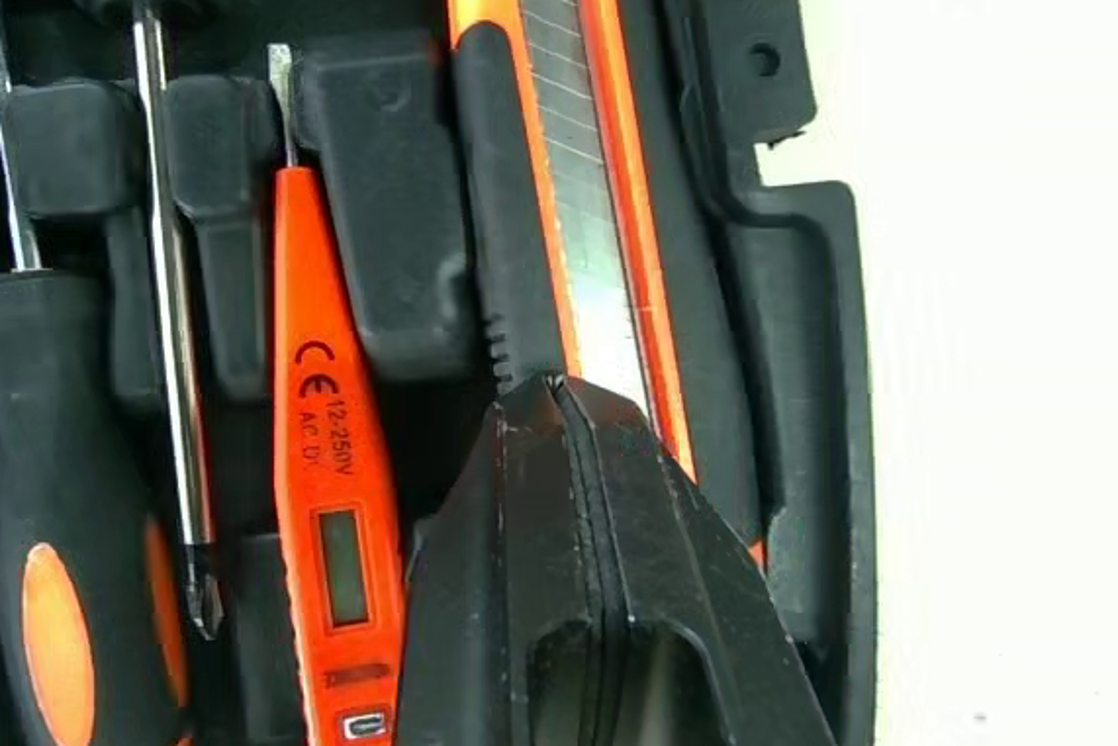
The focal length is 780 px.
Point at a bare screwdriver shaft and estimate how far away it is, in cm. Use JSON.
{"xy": [149, 38], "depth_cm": 11.3}
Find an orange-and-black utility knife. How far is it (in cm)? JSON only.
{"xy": [331, 468], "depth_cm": 11.2}
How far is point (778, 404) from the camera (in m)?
0.112
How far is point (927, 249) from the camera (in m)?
0.145
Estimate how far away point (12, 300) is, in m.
0.110
